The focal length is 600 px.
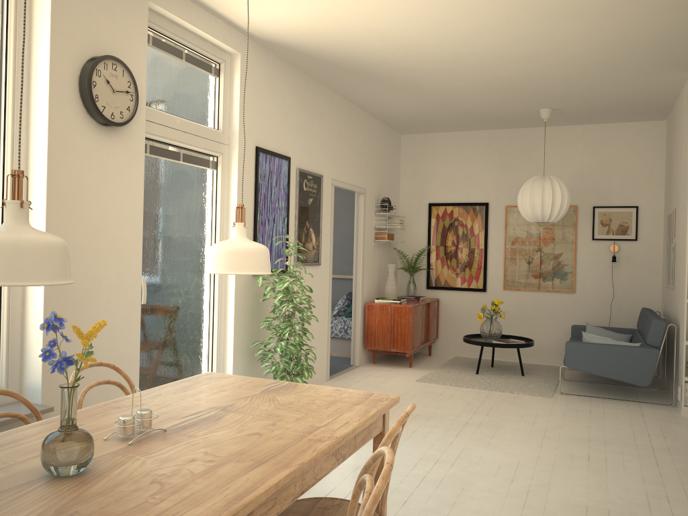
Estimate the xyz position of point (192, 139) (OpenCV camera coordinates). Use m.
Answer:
(-1.02, -0.77, 4.03)

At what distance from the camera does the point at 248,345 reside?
181 inches

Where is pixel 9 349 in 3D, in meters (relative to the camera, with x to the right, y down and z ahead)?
(-1.61, 0.46, 2.87)

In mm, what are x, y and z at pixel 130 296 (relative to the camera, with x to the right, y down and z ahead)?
(-1224, 247, 3420)

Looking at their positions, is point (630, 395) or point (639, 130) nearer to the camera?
point (630, 395)

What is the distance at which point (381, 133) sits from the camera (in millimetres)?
7280

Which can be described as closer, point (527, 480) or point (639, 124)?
point (527, 480)

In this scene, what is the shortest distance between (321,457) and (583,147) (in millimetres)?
6492

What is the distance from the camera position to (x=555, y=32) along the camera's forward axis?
422cm

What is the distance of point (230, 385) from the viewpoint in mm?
2380

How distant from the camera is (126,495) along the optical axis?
4.30 feet

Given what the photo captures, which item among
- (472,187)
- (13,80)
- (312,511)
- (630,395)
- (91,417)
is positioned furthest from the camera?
(472,187)

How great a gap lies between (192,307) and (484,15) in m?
2.79

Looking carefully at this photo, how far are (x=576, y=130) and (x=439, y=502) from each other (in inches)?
213

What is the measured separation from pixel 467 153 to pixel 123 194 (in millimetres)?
5261

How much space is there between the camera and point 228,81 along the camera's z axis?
14.5 ft

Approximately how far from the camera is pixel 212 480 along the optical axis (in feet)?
4.63

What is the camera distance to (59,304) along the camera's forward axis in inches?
117

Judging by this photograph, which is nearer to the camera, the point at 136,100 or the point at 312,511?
the point at 312,511

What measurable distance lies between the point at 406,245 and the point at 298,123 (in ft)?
10.4

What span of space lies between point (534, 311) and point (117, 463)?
653cm

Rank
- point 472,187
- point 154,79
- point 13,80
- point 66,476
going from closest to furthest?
1. point 66,476
2. point 13,80
3. point 154,79
4. point 472,187

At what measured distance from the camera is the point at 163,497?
1306 millimetres
